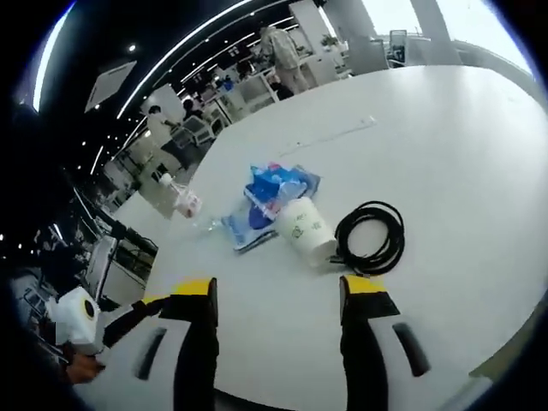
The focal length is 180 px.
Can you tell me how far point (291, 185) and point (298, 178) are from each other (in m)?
0.04

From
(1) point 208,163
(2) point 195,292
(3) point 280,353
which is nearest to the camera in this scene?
(2) point 195,292

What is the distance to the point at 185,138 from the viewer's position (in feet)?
9.92

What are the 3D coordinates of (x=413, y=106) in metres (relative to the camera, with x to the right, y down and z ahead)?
(0.419, -0.294, 0.375)

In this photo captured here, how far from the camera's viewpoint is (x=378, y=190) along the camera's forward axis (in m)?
0.28

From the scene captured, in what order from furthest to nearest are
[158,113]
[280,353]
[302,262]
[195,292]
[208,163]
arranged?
1. [158,113]
2. [208,163]
3. [302,262]
4. [280,353]
5. [195,292]

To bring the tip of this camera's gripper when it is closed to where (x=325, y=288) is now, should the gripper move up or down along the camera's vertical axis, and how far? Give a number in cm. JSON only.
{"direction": "down", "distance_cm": 6.3}

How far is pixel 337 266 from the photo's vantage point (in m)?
0.23

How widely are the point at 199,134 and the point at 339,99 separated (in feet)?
8.70

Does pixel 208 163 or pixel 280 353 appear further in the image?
pixel 208 163

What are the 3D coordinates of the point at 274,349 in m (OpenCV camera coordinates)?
(-0.003, 0.203, 0.189)

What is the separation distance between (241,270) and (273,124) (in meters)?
0.60

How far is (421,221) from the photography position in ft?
0.67

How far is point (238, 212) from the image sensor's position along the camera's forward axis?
0.40 metres

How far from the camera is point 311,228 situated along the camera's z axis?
9.20 inches

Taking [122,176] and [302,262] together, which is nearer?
[302,262]

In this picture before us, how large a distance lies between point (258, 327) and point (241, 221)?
0.710ft

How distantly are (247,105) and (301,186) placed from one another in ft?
7.55

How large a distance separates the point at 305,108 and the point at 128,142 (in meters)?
6.11

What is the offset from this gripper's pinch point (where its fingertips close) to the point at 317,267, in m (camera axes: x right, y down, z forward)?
(0.048, 0.040, 0.122)

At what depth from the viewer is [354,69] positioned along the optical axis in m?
1.45

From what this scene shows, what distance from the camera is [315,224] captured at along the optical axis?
236mm

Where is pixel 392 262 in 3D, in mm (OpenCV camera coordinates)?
(151, 78, 192)

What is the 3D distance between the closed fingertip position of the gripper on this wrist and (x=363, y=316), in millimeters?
69

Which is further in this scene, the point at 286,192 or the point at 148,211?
the point at 148,211

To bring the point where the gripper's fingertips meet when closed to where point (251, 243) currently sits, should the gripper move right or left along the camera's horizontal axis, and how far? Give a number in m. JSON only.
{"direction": "left", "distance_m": 0.058}

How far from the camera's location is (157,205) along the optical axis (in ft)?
10.69
